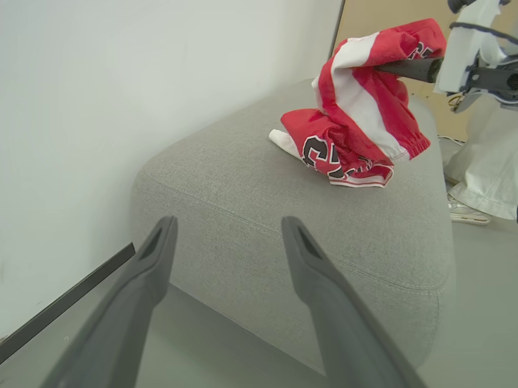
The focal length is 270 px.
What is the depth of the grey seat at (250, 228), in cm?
45.0
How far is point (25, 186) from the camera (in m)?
0.414
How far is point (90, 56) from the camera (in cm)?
42.6
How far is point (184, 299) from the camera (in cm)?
62.2
